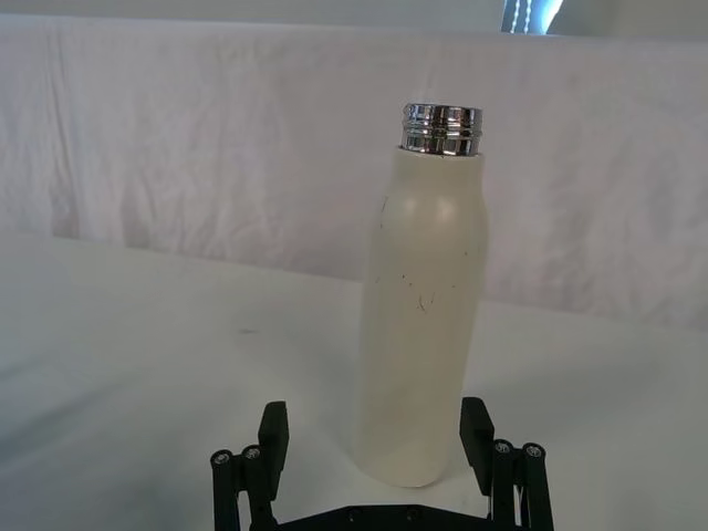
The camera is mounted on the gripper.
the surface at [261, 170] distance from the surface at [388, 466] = 18.1 inches
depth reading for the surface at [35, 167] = 27.5 inches
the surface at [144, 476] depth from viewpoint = 10.6 inches
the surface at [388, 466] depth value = 10.7 inches
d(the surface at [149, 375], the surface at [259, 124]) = 14.5 inches
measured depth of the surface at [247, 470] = 5.6 inches
